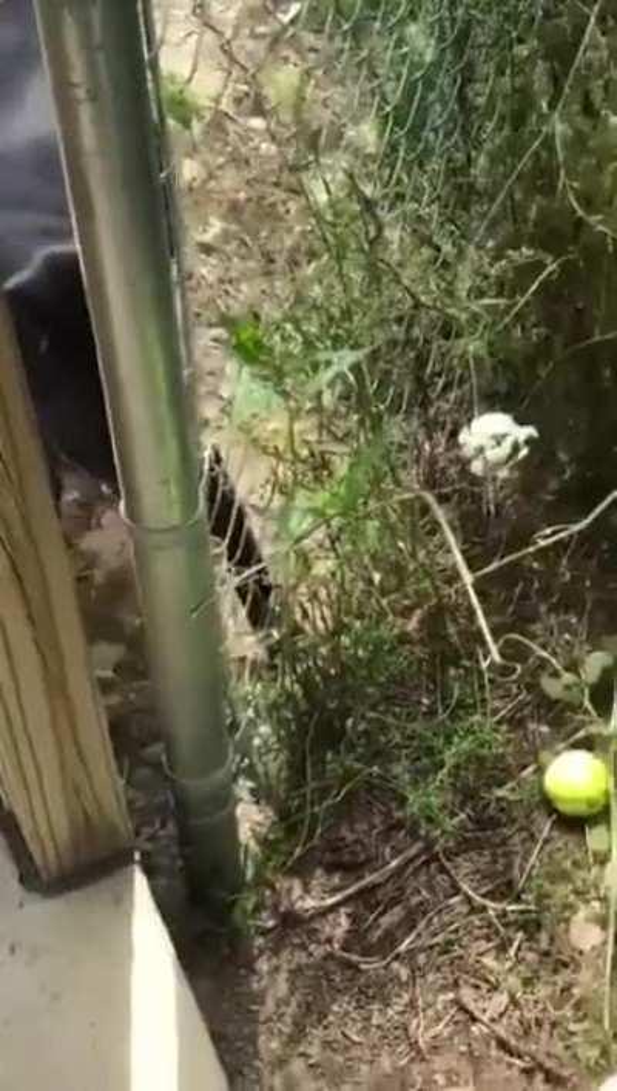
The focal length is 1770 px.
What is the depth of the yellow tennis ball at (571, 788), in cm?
178.3
